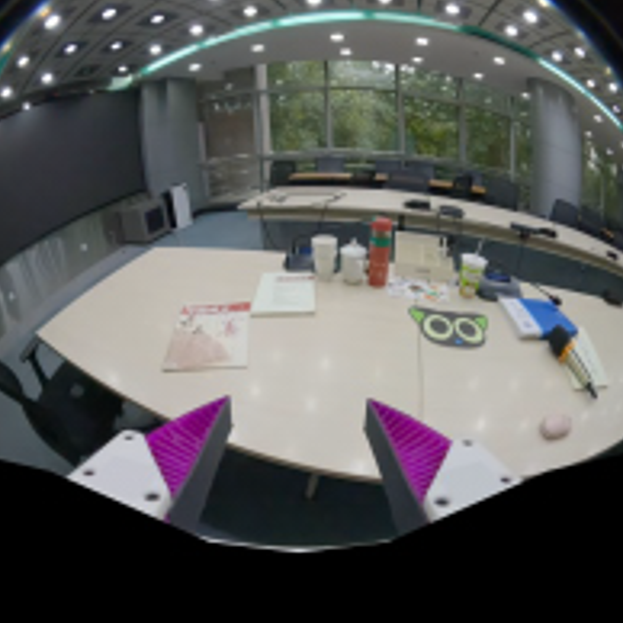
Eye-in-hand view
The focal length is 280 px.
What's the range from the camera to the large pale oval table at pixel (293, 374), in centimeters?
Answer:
It's roughly 59.2 cm from the lens.
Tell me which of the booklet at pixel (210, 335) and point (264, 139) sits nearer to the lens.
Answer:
The booklet at pixel (210, 335), it seems.
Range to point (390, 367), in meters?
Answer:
Roughly 0.599 m from the viewpoint.
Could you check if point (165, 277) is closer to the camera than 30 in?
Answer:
No
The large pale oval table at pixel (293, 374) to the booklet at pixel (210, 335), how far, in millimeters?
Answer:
Roughly 262 mm.
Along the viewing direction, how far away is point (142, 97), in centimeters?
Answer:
Point (142, 97) sits about 302.6 cm away.
